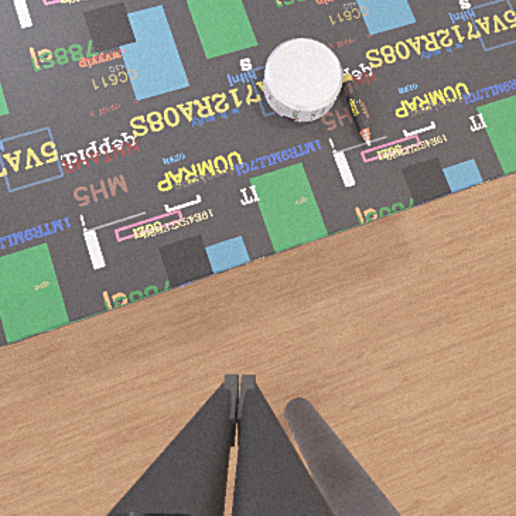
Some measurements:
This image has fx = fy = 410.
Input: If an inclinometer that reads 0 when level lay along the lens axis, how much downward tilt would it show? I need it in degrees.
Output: ~83 degrees.
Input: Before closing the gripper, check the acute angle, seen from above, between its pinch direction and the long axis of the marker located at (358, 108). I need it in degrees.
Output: ~72 degrees.
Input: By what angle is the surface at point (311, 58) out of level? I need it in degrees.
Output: ~0 degrees.
